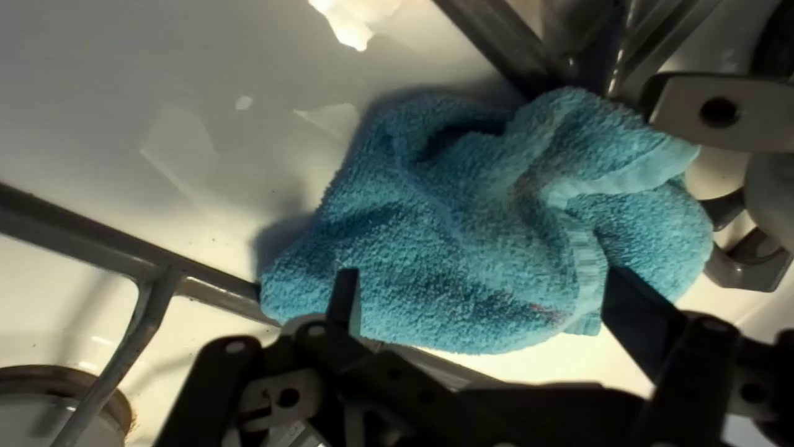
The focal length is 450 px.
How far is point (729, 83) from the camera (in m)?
0.141
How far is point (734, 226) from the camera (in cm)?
30.2
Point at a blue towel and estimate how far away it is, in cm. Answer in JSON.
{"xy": [458, 205], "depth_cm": 16.5}
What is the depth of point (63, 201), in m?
0.159
